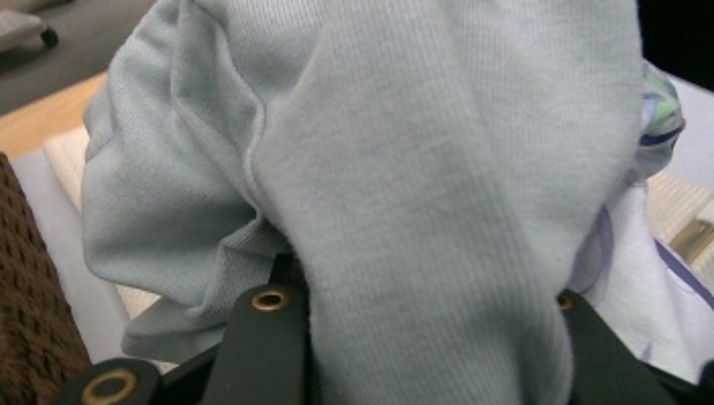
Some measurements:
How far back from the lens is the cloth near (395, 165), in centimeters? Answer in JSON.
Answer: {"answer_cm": 6.5}
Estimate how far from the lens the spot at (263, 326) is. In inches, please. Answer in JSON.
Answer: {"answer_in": 2.8}
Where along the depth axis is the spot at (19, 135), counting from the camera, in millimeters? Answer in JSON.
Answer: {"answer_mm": 333}
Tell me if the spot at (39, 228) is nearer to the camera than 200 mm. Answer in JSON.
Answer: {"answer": false}
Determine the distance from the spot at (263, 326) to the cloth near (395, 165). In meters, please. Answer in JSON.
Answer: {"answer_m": 0.034}
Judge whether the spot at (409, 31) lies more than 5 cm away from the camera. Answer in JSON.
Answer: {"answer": true}
